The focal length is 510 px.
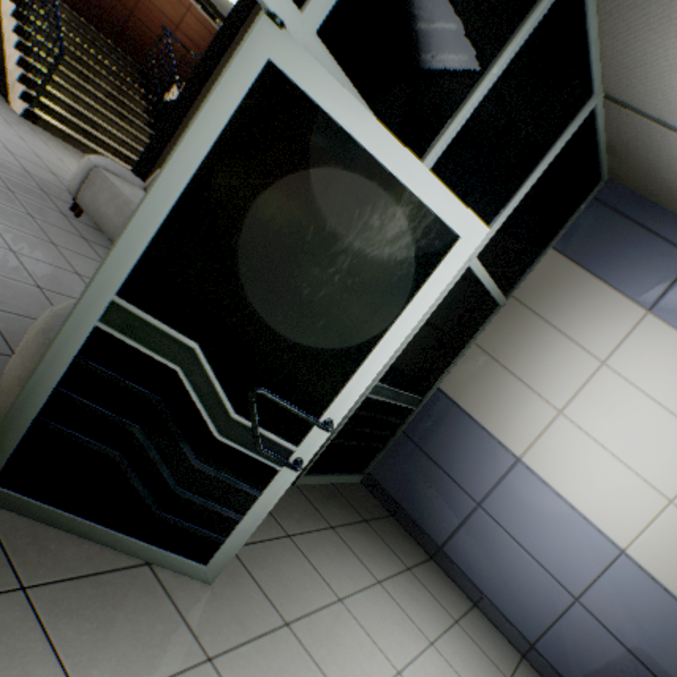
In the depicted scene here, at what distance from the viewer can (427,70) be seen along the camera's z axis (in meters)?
2.22

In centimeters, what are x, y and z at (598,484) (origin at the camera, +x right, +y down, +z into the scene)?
(196, 110, 348)

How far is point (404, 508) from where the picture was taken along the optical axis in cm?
423

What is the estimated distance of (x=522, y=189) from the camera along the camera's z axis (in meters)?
3.25

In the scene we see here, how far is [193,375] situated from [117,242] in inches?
20.2

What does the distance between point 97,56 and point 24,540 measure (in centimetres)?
1126

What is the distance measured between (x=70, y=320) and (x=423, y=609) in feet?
8.96

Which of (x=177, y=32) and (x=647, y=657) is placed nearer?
(x=647, y=657)

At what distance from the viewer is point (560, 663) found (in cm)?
331

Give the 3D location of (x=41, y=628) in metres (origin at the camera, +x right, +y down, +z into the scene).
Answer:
(-0.97, 0.96, 1.70)

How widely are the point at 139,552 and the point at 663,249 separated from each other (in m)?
3.95

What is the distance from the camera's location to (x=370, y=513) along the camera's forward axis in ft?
13.3

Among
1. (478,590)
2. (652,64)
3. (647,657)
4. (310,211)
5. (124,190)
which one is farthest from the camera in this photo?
(124,190)

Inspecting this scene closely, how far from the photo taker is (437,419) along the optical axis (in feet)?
14.0

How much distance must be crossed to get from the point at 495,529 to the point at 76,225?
5171 millimetres

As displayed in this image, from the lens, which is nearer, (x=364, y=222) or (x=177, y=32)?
(x=364, y=222)

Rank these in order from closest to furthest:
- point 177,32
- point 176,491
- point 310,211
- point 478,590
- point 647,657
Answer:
point 310,211 → point 176,491 → point 647,657 → point 478,590 → point 177,32

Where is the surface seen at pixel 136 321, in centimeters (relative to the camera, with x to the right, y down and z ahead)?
(-69, -4, 191)

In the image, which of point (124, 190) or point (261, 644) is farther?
point (124, 190)

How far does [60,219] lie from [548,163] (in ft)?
15.6

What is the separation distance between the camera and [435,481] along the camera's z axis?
4.14 meters

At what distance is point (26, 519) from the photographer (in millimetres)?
2071

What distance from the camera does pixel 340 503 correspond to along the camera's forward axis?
3858 millimetres
